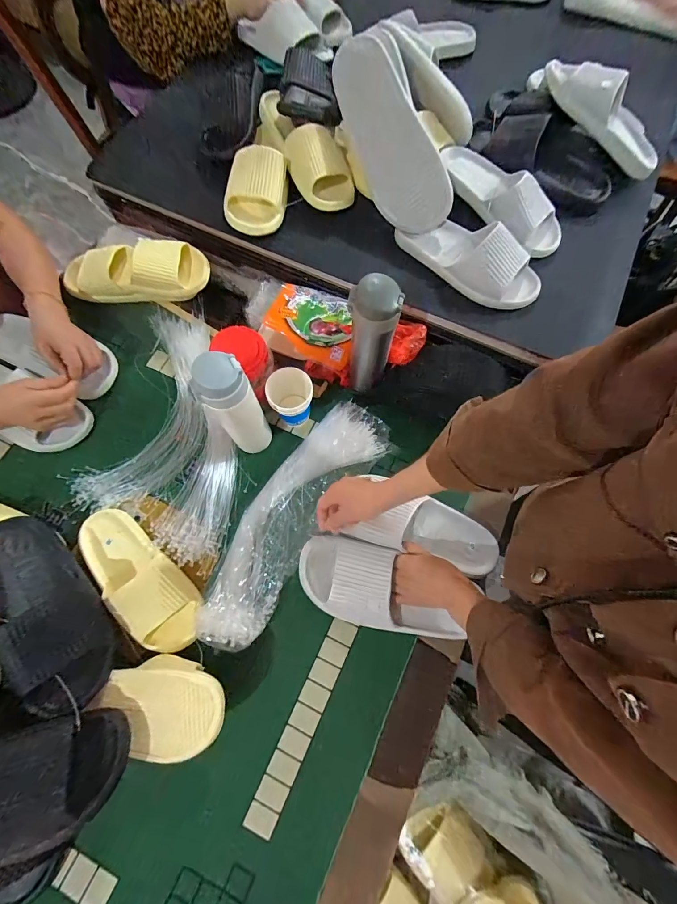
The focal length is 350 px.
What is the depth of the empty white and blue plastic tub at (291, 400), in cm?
59.2
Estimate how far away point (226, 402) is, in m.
0.486
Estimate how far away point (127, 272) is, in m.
0.621
